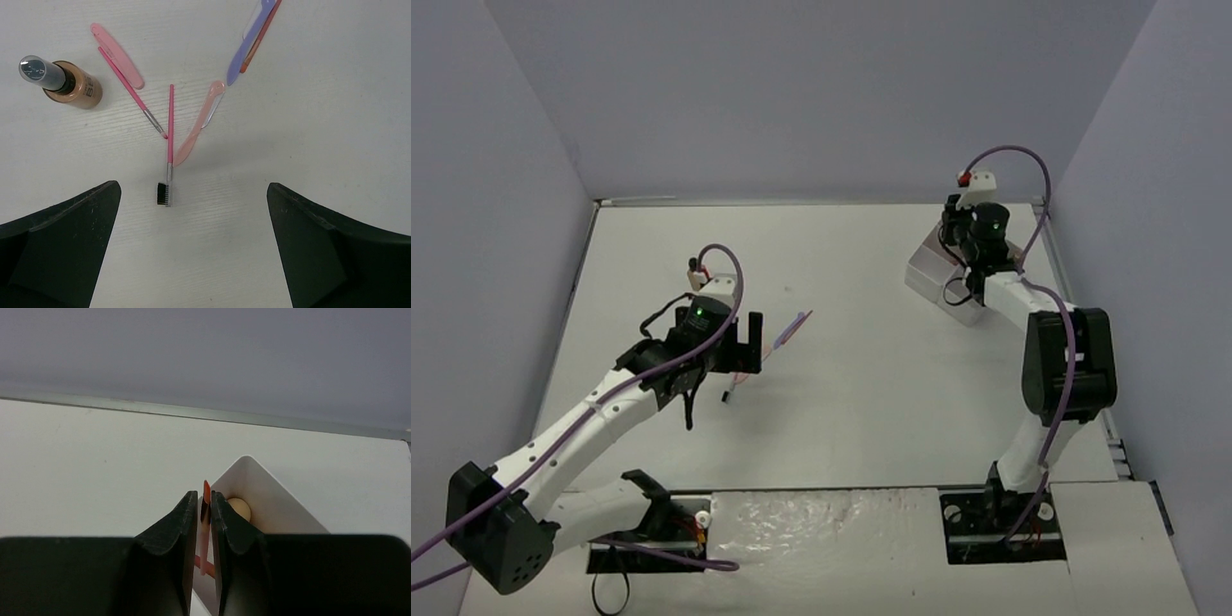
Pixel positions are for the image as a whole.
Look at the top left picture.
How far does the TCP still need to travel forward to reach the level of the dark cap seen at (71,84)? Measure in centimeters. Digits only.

9.5

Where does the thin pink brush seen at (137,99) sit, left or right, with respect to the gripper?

left

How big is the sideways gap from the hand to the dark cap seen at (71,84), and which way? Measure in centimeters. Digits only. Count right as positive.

-10.4

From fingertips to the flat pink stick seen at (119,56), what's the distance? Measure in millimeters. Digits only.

185

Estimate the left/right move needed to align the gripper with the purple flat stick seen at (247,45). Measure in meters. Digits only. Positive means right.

+0.053

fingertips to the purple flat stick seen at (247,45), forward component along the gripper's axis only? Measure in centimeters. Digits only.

18.8

